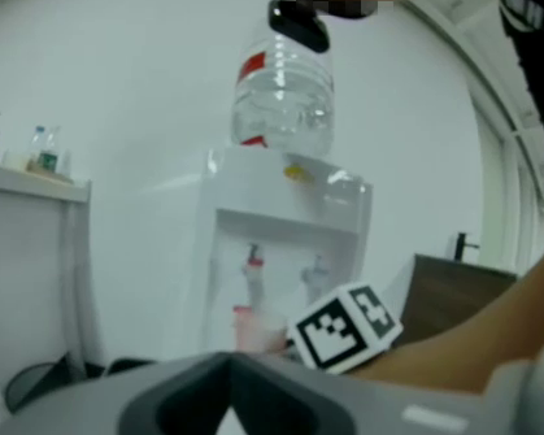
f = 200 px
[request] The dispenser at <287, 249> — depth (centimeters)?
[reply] 31.9 cm
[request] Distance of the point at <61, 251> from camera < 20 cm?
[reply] no
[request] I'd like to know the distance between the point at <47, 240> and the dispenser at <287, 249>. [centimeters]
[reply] 64.0 cm
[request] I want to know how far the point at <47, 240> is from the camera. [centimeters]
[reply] 32.5 cm
